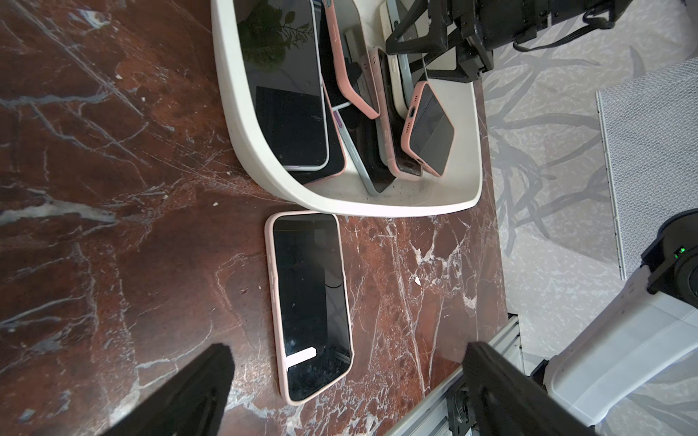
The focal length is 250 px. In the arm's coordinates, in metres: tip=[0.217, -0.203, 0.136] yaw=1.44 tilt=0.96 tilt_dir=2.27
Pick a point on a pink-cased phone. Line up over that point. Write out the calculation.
Pink-cased phone: at (275, 217)
Going straight down, the gripper lands at: (233, 311)
Error right in the image ≈ 0.024 m
Error up in the image ≈ 0.070 m
Image right, in the arm's axes = (cos(yaw), sin(yaw)) = (cos(1.44), sin(1.44)) = (0.130, 0.991)
Image up, in the arm's axes = (-sin(yaw), cos(yaw)) = (-0.991, 0.130)
Move = error right * image right + error up * image up = 0.024 * (0.130, 0.991) + 0.070 * (-0.991, 0.130) = (-0.066, 0.033) m
Goal = tip + move = (0.217, -0.203) + (-0.066, 0.033) = (0.151, -0.170) m
Distance to move = sqrt((-0.066)^2 + 0.033^2) = 0.074 m
Lined up before the move (within 0.02 m)? 0.074 >= 0.02, so no
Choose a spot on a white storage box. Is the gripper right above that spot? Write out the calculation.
White storage box: at (461, 176)
Going straight down, the gripper lands at: (233, 311)
Error right in the image ≈ 0.296 m
Error up in the image ≈ 0.154 m
Image right, in the arm's axes = (cos(yaw), sin(yaw)) = (cos(1.44), sin(1.44)) = (0.130, 0.991)
Image up, in the arm's axes = (-sin(yaw), cos(yaw)) = (-0.991, 0.130)
Move = error right * image right + error up * image up = 0.296 * (0.130, 0.991) + 0.154 * (-0.991, 0.130) = (-0.114, 0.313) m
Goal = tip + move = (0.217, -0.203) + (-0.114, 0.313) = (0.103, 0.110) m
Distance to move = sqrt((-0.114)^2 + 0.313^2) = 0.333 m
Lined up (within 0.02 m)? 0.333 >= 0.02, so no
